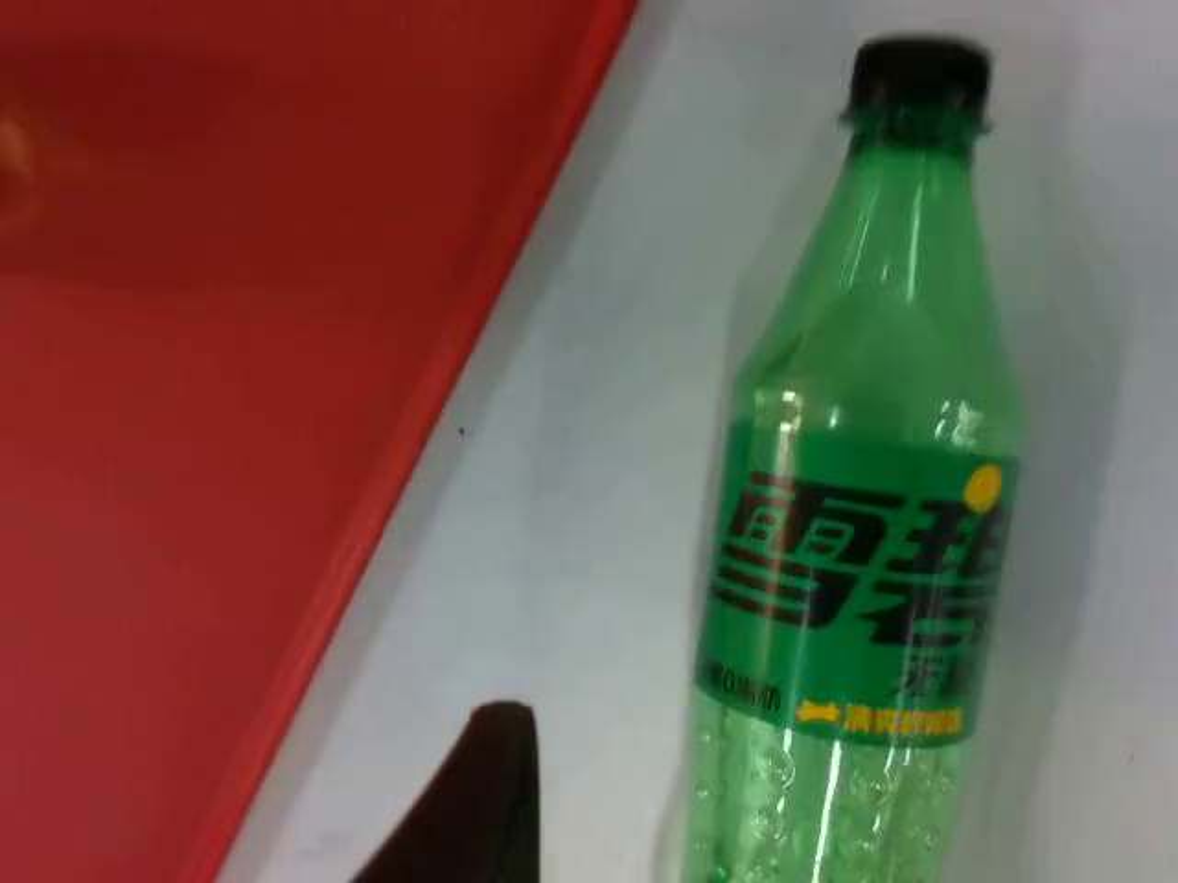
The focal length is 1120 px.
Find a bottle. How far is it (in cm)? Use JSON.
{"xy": [877, 427], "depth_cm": 21.4}
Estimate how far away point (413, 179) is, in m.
0.274
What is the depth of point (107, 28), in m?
0.280
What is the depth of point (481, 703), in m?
0.287
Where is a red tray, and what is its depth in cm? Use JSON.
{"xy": [271, 203], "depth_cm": 27.9}
